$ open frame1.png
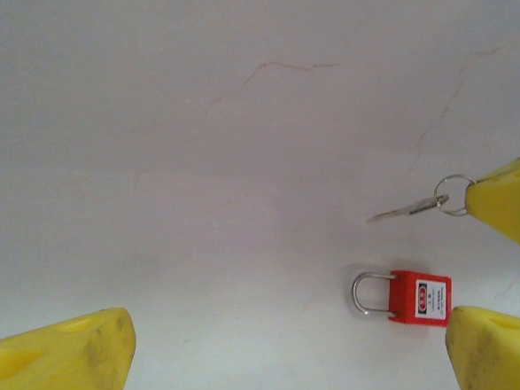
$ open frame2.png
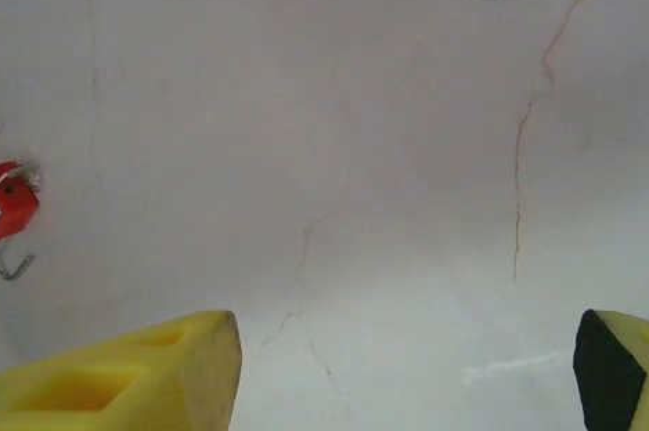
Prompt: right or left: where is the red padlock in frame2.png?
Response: left

